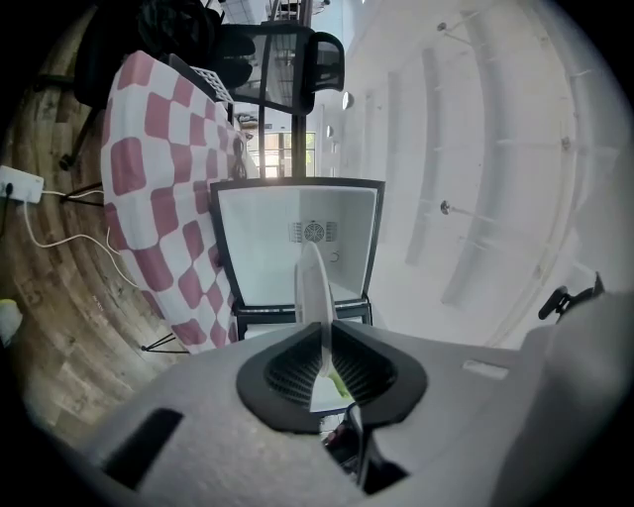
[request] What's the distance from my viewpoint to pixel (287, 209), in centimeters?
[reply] About 56.9 cm
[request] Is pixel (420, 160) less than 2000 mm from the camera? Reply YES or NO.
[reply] NO
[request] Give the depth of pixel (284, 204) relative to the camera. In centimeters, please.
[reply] About 56.0 cm
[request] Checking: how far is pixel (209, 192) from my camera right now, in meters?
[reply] About 0.336 m
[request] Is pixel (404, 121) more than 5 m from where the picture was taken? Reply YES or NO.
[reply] NO
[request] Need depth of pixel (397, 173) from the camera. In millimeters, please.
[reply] About 3576 mm
